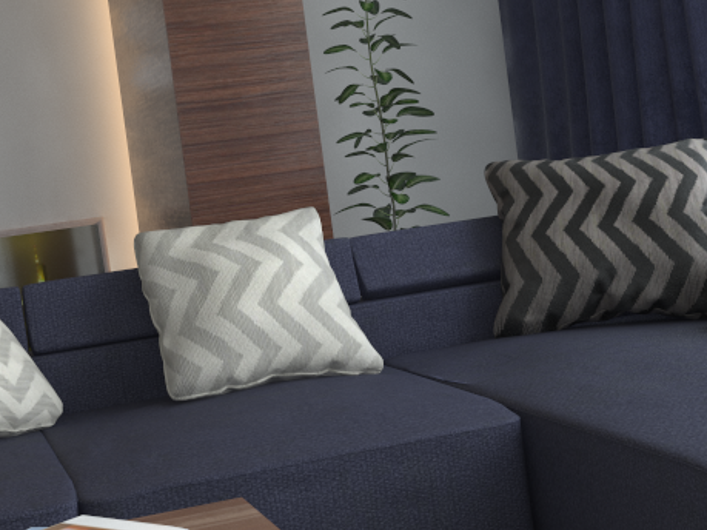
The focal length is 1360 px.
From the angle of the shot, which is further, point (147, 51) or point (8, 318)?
point (147, 51)

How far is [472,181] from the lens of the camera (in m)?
5.67

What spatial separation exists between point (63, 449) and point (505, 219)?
4.29 feet

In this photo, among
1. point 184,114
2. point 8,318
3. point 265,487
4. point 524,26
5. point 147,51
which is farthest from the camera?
point 524,26

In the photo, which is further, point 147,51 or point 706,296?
point 147,51

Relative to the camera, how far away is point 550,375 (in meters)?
2.74

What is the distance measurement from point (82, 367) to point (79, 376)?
0.02 metres

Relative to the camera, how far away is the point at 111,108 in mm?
5305

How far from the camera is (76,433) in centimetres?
286

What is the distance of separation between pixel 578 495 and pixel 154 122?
2.57 metres

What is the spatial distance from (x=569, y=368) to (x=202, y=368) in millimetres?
790

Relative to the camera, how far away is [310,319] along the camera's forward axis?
307 cm

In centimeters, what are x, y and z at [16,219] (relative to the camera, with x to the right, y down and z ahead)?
(-131, -18, 520)

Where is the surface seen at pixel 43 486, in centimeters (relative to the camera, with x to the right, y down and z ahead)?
(-55, 39, 241)

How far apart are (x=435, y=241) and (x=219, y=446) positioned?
46.0 inches

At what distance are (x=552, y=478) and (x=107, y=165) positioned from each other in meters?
3.18

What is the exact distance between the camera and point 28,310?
124 inches

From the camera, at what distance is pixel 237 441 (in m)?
2.53

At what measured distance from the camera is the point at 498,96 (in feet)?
18.7

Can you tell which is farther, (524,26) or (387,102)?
(524,26)

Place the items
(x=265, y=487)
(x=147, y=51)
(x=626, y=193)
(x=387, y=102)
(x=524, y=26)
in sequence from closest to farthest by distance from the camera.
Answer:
(x=265, y=487) < (x=626, y=193) < (x=147, y=51) < (x=387, y=102) < (x=524, y=26)

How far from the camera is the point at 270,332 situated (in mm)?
3032

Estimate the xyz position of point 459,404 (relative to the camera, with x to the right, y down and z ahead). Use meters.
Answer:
(0.20, 0.27, 2.67)
